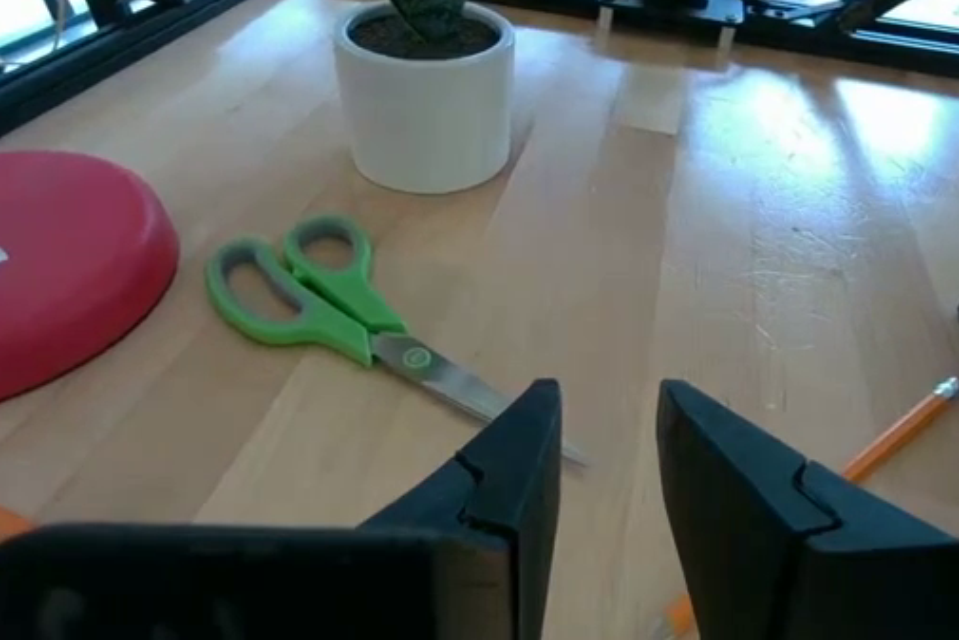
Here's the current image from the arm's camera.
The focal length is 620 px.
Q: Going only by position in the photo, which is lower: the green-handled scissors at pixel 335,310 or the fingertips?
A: the fingertips
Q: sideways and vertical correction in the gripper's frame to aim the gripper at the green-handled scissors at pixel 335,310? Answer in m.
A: 0.100 m left / 0.037 m down
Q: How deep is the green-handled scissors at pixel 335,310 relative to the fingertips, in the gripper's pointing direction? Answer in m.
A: 0.150 m
